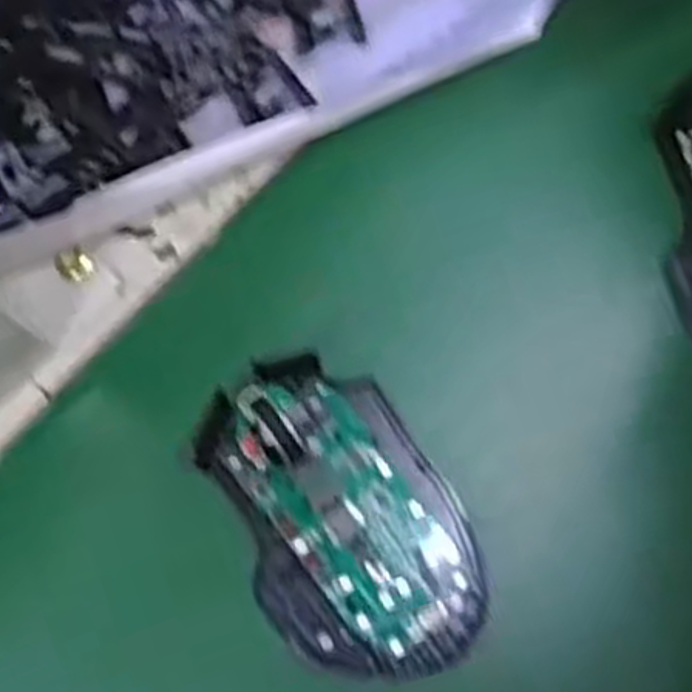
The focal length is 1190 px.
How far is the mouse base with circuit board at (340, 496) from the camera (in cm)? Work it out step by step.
Edges: (268, 359), (413, 679)
Actual size ≈ 12.0 cm
Size in pixels = sqrt((413 - 268)^2 + (679 - 359)^2) = 351 px
Distance = focal length * actual size / size in pixels = 1190 * 12.0 / 351 = 40.7 cm
